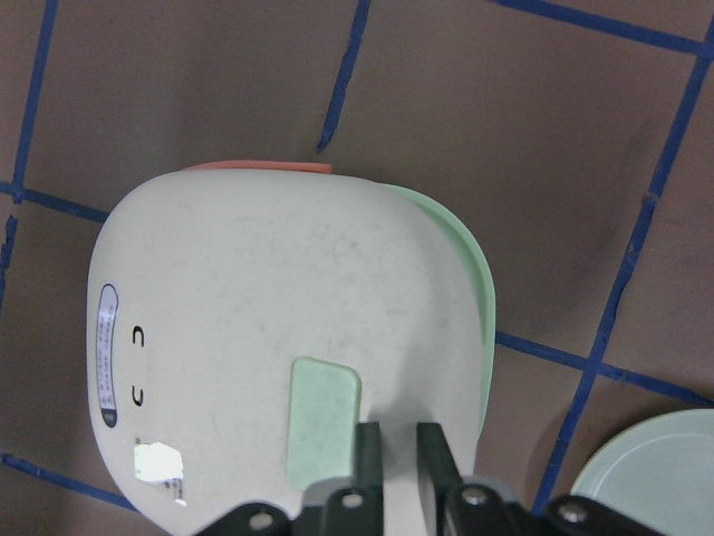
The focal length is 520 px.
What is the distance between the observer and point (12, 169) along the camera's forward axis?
432 mm

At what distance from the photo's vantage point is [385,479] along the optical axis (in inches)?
6.86

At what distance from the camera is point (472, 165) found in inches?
15.33

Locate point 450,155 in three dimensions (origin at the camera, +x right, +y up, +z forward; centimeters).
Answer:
(6.5, 8.2, 39.0)

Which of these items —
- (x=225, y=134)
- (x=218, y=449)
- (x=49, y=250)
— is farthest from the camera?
(x=49, y=250)

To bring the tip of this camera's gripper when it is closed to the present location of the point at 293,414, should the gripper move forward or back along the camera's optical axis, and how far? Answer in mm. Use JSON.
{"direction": "forward", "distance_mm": 31}

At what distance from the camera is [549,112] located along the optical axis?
0.38 meters

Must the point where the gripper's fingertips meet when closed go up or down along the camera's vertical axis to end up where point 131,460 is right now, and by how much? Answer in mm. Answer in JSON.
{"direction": "down", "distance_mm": 26}

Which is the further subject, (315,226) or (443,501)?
(315,226)

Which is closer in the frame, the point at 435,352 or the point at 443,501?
the point at 443,501

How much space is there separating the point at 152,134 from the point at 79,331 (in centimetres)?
17.9

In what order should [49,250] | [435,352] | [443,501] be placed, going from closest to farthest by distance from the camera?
[443,501], [435,352], [49,250]

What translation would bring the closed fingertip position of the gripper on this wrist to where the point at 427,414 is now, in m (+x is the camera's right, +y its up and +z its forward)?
(0.011, 0.008, 0.019)

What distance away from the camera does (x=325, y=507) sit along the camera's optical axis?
0.11 metres

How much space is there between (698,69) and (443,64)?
7.09 inches

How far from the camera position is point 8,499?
18.24 inches

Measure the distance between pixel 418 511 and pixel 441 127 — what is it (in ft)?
0.95

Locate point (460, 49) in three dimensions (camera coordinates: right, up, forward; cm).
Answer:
(7.1, 15.9, 38.2)

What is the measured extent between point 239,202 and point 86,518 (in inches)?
15.99

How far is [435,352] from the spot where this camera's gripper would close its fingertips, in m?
0.04

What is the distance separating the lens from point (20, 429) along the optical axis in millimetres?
456

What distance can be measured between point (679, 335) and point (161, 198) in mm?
371

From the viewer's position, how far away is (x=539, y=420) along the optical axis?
40.4cm

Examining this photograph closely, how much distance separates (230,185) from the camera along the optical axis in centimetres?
21.4

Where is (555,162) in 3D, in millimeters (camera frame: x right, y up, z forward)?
(142, 76, 382)

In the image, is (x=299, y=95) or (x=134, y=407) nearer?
(x=134, y=407)

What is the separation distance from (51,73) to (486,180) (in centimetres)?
36.2
